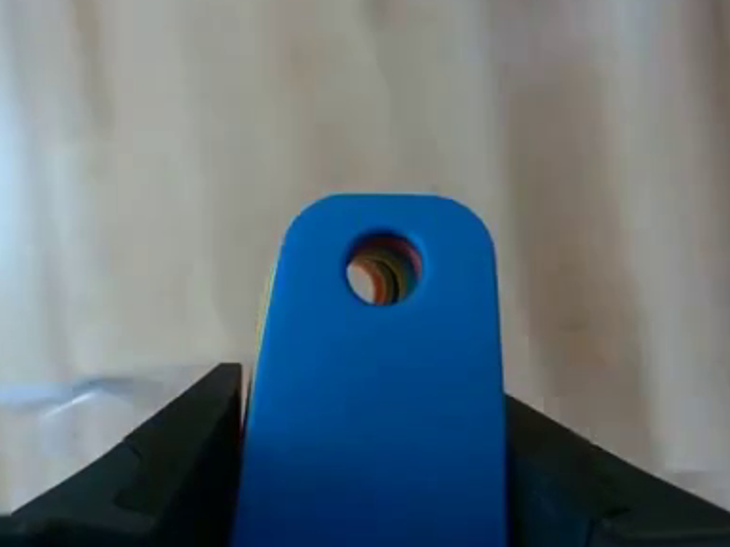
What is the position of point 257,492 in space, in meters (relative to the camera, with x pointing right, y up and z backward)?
(-0.013, -0.026, -0.072)

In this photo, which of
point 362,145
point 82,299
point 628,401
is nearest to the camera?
point 628,401

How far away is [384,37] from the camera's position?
26.5 cm

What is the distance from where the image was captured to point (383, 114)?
0.267 meters

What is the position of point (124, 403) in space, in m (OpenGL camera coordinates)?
(-0.123, -0.066, -0.300)

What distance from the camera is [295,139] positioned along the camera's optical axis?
0.276 m

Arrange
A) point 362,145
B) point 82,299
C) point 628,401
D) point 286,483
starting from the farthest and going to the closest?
point 82,299, point 362,145, point 628,401, point 286,483

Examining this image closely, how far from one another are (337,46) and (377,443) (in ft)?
0.751

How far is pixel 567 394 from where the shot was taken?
9.96 inches

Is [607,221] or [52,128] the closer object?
[607,221]

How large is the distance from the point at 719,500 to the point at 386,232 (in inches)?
8.58

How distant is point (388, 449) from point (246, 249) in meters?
0.218

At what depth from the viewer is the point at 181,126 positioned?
0.288 m

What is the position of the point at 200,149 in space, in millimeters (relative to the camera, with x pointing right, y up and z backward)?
(-78, 59, -286)

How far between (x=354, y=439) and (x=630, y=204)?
0.668 feet

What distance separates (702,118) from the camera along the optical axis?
241 mm

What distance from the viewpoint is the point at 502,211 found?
0.843 ft

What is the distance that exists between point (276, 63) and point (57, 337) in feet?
0.591

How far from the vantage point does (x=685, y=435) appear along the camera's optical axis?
9.62 inches

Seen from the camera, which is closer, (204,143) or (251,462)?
(251,462)

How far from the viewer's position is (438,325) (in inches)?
3.29

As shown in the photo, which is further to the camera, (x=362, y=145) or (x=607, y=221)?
(x=362, y=145)

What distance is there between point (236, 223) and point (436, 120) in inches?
3.92
